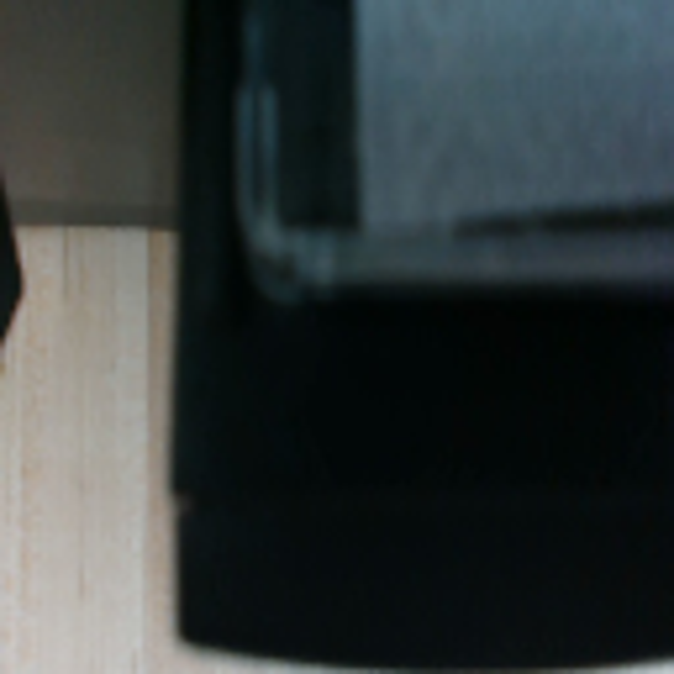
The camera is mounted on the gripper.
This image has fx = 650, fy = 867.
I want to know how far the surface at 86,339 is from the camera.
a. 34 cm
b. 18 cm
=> b. 18 cm
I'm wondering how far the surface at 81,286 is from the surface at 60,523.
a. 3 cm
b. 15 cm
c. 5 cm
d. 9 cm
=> c. 5 cm
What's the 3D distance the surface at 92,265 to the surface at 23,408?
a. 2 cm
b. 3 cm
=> b. 3 cm
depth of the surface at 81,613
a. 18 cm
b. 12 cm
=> a. 18 cm
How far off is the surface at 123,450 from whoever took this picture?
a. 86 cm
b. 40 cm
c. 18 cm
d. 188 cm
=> c. 18 cm
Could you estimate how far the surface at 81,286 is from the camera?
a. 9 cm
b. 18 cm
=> b. 18 cm
